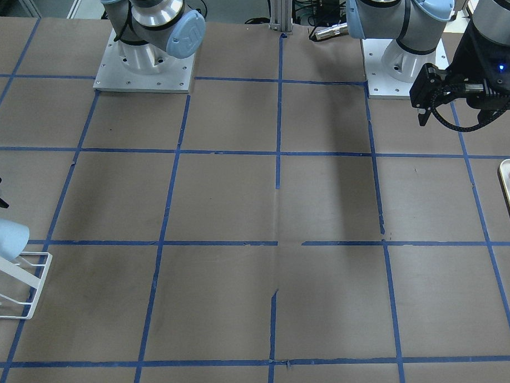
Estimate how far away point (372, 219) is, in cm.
89.6
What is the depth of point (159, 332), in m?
0.75
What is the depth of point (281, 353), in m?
0.74
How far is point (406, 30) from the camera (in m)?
0.96
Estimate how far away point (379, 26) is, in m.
0.95
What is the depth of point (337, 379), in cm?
72.2
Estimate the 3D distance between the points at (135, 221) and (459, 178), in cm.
77.0
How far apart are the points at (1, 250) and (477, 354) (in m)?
0.91
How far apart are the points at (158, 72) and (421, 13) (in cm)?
70.3
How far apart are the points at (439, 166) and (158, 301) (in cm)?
72.0
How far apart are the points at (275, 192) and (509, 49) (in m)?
0.60
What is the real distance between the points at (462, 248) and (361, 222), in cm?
23.0
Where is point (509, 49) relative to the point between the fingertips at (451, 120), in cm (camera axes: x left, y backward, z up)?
-0.1, 16.4, 4.9
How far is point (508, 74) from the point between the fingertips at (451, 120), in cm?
17.3
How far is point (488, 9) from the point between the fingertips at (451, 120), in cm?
20.0
